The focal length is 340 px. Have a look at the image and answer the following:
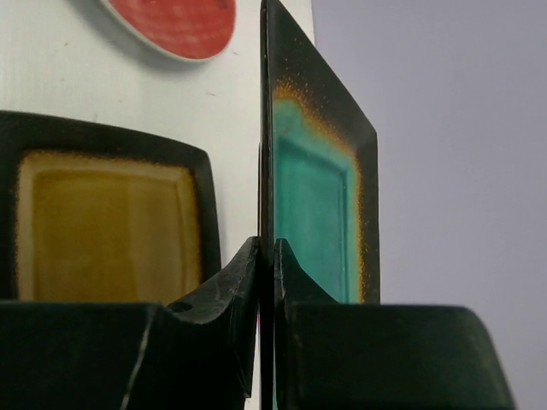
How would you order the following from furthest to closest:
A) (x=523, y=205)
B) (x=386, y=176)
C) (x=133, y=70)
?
1. (x=386, y=176)
2. (x=523, y=205)
3. (x=133, y=70)

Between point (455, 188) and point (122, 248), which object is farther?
point (455, 188)

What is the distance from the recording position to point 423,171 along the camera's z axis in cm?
56.9

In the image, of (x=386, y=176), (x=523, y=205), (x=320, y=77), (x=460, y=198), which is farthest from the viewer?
(x=386, y=176)

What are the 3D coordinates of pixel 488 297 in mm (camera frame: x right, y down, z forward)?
(321, 147, 514)

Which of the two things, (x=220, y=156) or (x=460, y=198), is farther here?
(x=460, y=198)

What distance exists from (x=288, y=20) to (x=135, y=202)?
208mm

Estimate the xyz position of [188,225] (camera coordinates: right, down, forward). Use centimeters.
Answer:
(-8.9, 2.2, 32.3)

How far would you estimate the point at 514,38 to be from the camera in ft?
1.651

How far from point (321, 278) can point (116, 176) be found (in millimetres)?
182

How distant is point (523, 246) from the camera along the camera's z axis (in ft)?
1.613

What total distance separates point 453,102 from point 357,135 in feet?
1.274

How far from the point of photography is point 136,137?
266 millimetres

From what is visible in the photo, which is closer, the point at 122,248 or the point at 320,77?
the point at 320,77

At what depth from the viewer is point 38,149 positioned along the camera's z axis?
0.215 m

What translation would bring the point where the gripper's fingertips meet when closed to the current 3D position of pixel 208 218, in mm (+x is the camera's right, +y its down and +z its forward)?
(-67, -4, 184)

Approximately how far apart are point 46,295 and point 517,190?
0.586 metres

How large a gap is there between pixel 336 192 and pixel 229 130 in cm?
22.5

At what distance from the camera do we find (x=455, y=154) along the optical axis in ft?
1.783

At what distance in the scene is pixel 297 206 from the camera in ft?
0.594

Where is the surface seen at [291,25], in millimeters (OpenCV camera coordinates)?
(4, -74, 138)

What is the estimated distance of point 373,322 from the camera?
3.3 centimetres

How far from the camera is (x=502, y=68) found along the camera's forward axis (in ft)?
1.677

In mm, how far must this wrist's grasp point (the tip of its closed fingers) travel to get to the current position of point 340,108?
109

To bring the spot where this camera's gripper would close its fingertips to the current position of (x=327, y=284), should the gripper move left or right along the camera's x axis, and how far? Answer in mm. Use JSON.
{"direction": "right", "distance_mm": 36}

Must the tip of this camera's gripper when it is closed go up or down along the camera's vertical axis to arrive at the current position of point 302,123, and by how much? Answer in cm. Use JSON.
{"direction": "up", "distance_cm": 6.0}

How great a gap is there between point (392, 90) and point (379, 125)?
0.213 ft
